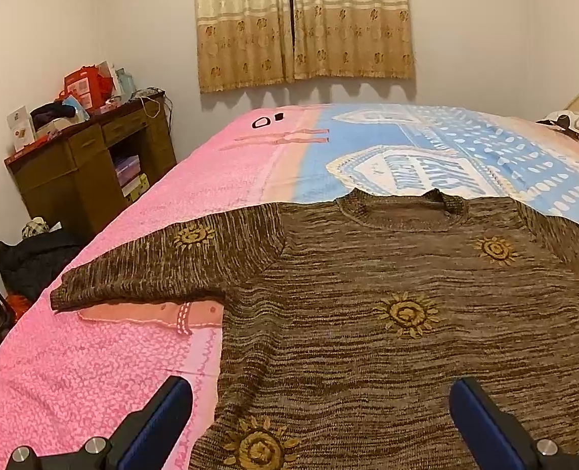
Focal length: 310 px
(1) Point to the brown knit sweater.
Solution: (x=392, y=346)
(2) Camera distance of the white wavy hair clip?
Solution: I can't tell, because I don't see any white wavy hair clip.
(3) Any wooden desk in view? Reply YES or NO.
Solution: YES.
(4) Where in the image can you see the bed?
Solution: (x=88, y=386)
